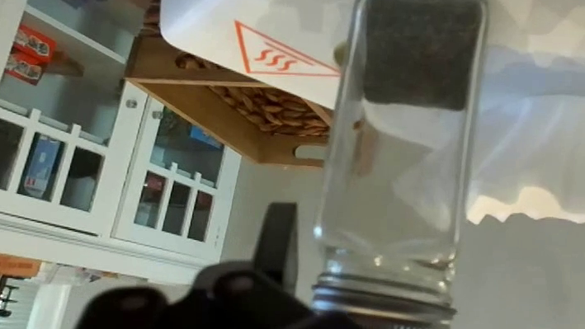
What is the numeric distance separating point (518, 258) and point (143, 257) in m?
1.213

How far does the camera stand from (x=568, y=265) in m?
1.658

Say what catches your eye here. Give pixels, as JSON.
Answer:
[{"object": "clear glass jar", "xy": [397, 183]}]

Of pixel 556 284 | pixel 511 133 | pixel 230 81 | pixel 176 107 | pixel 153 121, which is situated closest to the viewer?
pixel 511 133

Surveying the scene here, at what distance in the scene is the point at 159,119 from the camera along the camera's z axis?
7.033ft

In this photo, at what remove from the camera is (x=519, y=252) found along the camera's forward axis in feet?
5.696

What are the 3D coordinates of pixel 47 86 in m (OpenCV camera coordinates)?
(-0.743, -0.237, 1.911)

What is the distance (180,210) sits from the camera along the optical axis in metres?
2.223

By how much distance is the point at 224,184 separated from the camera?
2.424 meters

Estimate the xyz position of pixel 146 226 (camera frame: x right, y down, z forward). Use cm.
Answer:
(-48.9, 20.9, 209.1)

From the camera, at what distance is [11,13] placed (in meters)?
1.679

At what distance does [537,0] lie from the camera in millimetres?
178

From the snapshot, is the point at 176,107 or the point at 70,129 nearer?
the point at 176,107

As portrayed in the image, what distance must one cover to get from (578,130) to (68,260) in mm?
1837

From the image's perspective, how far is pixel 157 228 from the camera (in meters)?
2.133

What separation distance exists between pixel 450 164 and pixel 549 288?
5.503ft

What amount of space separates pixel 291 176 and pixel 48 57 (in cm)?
93.0

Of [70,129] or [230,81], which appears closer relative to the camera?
[230,81]
